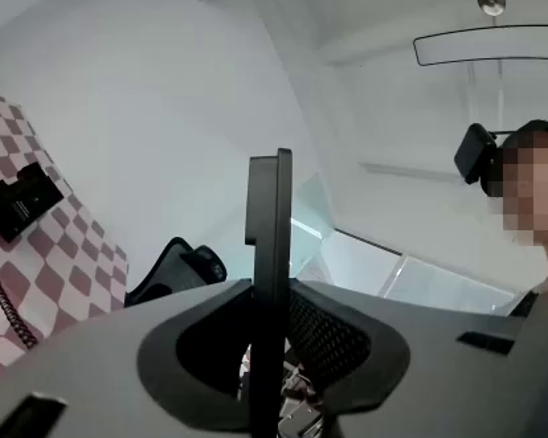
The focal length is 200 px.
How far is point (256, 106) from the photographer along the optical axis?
1.455 meters

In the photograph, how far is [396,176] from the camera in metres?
2.409

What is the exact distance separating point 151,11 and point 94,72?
0.592 m

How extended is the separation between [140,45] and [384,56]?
2197mm

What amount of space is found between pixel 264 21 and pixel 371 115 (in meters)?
1.614

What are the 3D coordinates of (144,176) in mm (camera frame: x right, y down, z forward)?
(-865, -259, 1169)

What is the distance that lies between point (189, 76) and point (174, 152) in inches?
22.30

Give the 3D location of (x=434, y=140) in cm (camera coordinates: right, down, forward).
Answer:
(178.6, -78.5, 174.8)

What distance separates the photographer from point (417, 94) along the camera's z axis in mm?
1545

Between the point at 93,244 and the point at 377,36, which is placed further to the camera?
the point at 377,36

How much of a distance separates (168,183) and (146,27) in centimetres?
112.7

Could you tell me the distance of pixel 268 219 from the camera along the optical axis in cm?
11.0

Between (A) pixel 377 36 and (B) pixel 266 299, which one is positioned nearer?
(B) pixel 266 299

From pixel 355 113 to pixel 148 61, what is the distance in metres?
2.294

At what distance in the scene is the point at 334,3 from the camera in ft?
4.168

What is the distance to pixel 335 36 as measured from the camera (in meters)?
1.544

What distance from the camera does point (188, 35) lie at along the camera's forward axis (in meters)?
0.978

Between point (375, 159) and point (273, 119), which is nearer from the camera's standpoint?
point (273, 119)

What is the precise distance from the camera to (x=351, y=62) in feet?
5.717

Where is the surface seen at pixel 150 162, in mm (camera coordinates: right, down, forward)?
(-828, -357, 1158)

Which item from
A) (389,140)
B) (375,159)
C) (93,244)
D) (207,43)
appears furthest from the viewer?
(375,159)

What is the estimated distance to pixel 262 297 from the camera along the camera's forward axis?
0.108m

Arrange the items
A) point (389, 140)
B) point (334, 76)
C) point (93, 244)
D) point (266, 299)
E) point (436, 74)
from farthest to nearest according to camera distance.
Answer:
point (389, 140) → point (334, 76) → point (436, 74) → point (93, 244) → point (266, 299)
